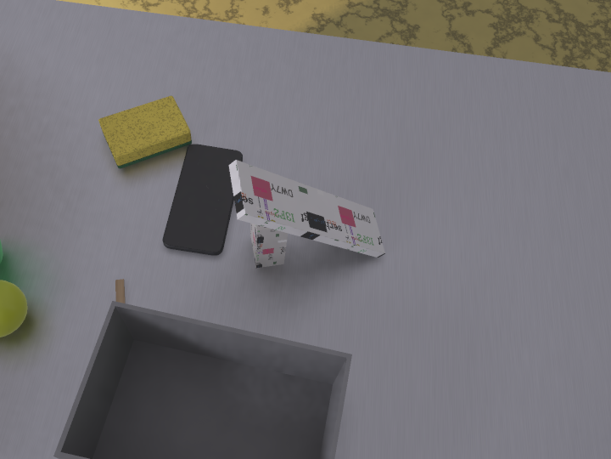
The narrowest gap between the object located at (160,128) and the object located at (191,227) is 0.5 cm.
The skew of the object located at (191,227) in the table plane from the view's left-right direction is 82 degrees.
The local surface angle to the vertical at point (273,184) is 50 degrees.
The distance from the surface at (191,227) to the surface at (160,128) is 14.2 cm.
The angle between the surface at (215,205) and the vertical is 90 degrees.
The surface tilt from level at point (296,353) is 90 degrees.
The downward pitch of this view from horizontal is 62 degrees.
